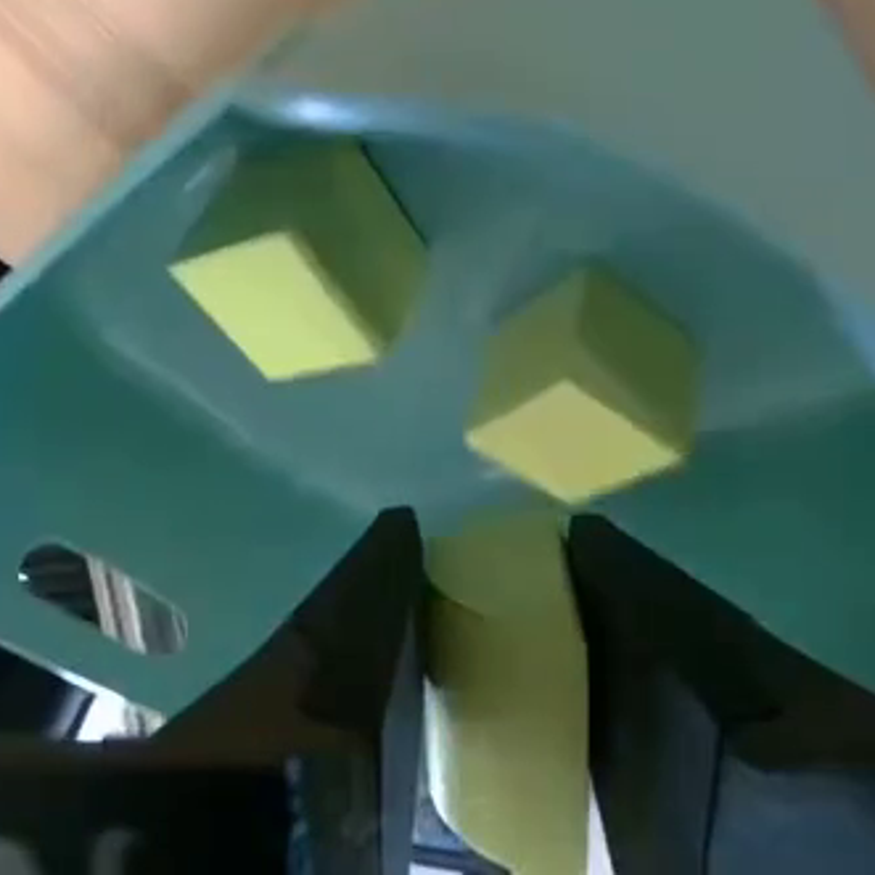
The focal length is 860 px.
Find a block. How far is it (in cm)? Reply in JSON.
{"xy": [300, 265], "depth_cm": 14.2}
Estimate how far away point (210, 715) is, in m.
0.057
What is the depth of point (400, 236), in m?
0.164
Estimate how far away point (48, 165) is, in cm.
18.9
